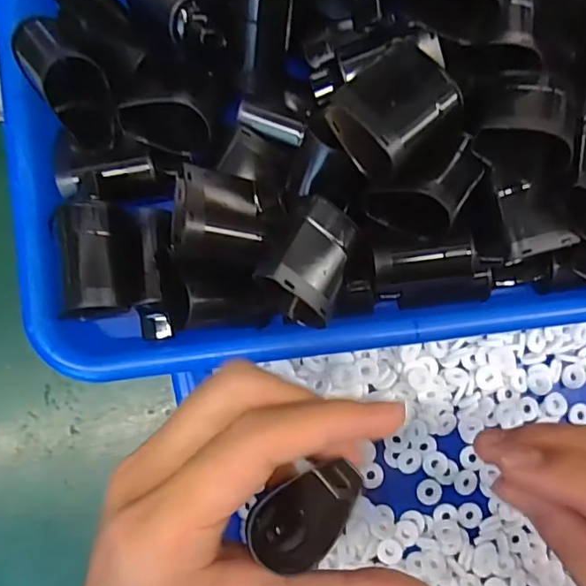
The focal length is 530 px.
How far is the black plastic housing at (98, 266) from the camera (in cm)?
21.4
